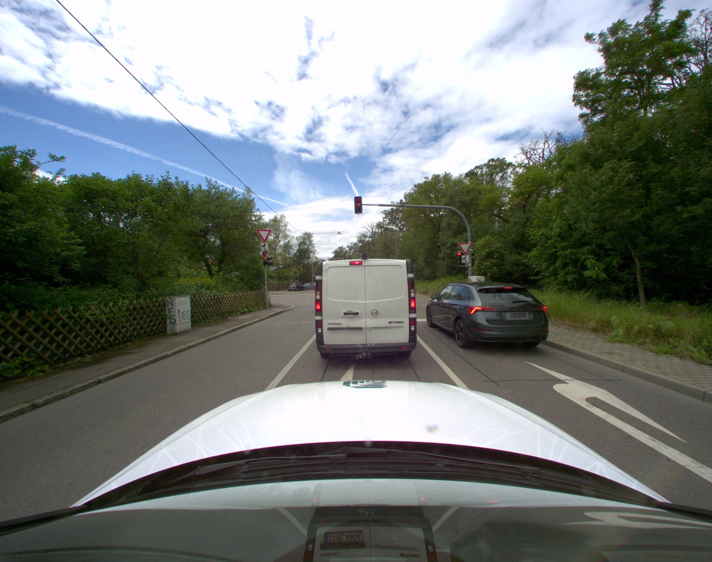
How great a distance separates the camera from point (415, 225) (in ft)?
106

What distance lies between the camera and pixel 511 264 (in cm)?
1799

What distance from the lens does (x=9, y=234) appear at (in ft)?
14.1

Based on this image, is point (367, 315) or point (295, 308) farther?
point (295, 308)

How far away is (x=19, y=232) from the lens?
4.16 m

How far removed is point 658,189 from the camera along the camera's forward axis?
875cm

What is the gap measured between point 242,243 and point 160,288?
7522mm

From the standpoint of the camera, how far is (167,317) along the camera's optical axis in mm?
7814

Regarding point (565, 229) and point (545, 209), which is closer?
point (565, 229)

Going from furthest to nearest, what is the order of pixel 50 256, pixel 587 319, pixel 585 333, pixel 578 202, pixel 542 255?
pixel 542 255
pixel 578 202
pixel 587 319
pixel 585 333
pixel 50 256

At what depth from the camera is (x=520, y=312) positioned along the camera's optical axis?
5.34m

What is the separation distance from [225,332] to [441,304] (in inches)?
259

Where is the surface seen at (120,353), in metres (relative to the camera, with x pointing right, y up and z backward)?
(-5.53, -1.67, -6.13)

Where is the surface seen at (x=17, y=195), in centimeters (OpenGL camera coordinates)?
(-603, 145, -468)

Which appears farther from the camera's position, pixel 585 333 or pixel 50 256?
pixel 585 333

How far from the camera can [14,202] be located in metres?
4.33

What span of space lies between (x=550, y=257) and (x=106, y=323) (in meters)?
19.4

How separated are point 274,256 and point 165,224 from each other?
50.5m

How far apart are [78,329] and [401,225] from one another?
49685mm

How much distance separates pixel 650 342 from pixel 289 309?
1413cm

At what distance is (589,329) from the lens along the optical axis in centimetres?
673

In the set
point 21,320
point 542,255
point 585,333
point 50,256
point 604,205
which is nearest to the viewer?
point 21,320

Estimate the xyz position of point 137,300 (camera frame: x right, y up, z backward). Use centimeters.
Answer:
(-670, -61, -798)
